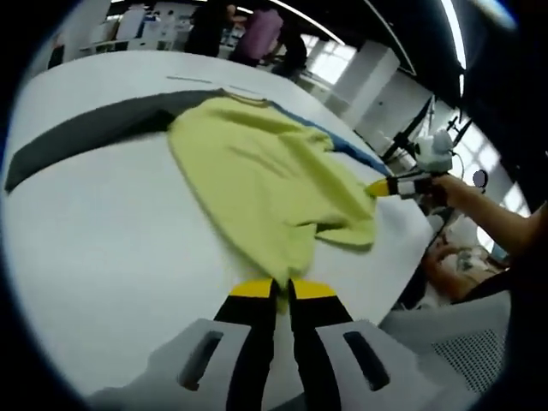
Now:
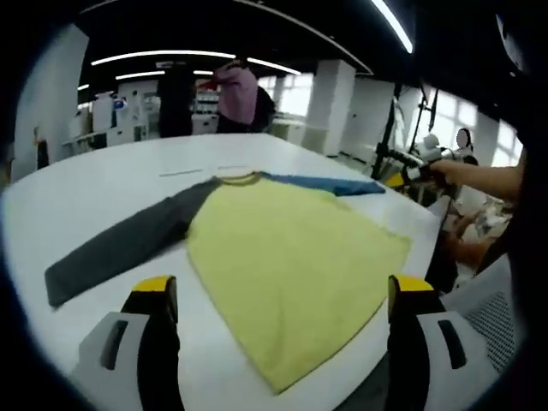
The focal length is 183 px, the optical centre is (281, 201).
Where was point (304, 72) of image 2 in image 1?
[348, 44]
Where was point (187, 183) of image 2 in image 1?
[191, 87]
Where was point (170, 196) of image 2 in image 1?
[166, 93]
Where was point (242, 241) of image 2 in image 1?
[224, 148]
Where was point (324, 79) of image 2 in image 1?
[365, 58]
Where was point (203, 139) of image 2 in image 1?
[222, 62]
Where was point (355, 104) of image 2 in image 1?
[386, 93]
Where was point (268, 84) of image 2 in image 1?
[309, 42]
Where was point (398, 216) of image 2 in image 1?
[397, 202]
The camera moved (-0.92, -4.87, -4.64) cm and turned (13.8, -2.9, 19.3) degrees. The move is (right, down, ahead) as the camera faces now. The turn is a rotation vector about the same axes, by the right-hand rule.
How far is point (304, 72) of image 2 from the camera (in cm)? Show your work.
In image 1: (348, 44)
Lens distortion: too large to triangulate
Estimated depth ≈ 462.7 cm
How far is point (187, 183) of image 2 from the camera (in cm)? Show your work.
In image 1: (191, 87)
Lens distortion: too large to triangulate
Estimated depth ≈ 40.6 cm
